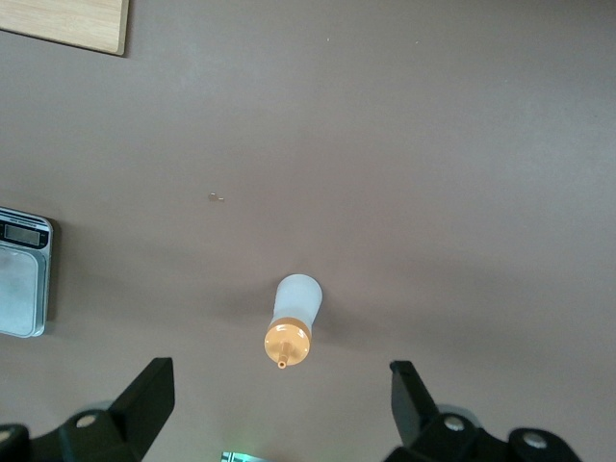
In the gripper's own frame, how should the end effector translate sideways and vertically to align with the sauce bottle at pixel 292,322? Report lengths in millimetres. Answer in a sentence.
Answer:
Aligning the claw with the sauce bottle at pixel 292,322 in the gripper's own frame takes 8 millimeters left and 76 millimeters down.
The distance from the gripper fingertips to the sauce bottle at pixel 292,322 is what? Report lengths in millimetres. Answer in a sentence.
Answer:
The sauce bottle at pixel 292,322 lies roughly 274 millimeters from the fingertips.
